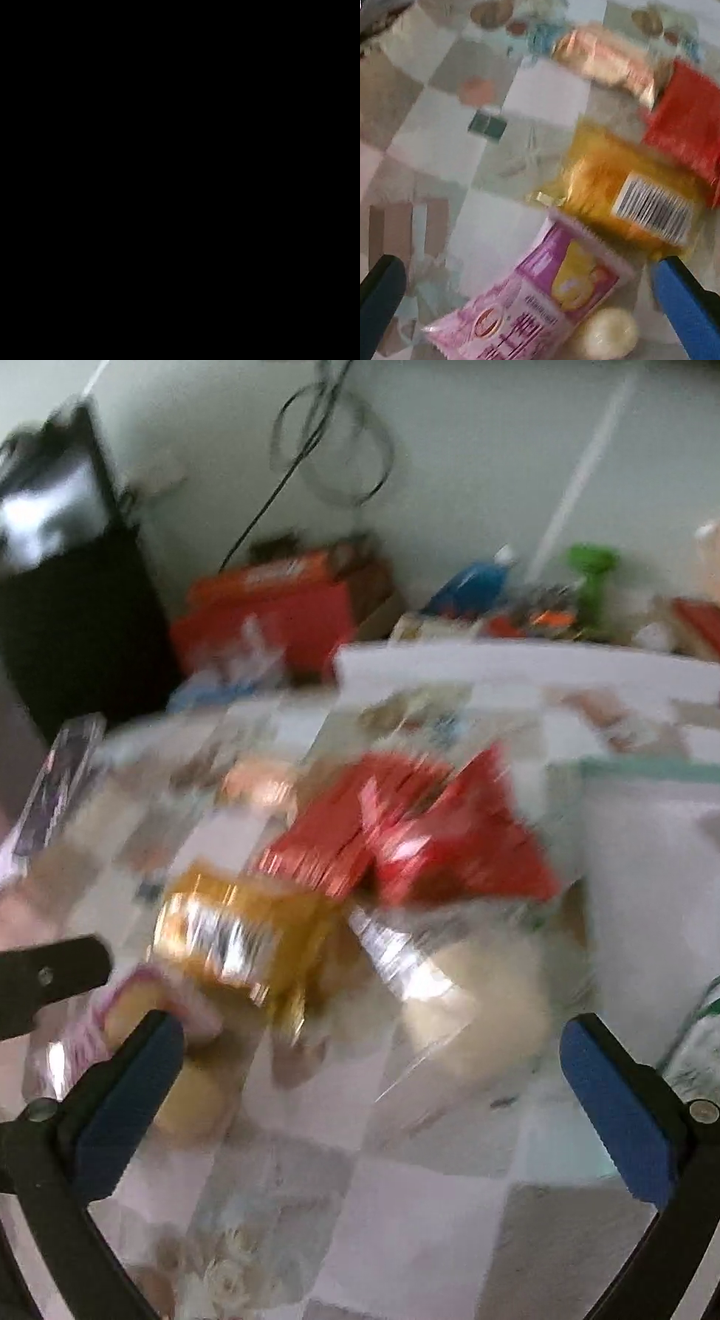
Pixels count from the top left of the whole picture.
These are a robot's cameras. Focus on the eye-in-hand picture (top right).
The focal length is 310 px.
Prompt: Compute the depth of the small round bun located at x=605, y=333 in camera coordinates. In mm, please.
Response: About 139 mm

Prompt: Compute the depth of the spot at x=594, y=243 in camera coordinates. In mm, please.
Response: About 173 mm

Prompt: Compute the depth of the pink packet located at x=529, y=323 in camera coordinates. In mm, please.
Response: About 136 mm

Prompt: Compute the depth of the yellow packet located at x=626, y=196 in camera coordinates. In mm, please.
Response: About 169 mm

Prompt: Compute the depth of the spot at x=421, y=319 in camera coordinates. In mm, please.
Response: About 157 mm

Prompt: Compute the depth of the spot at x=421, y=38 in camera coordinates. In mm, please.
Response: About 229 mm

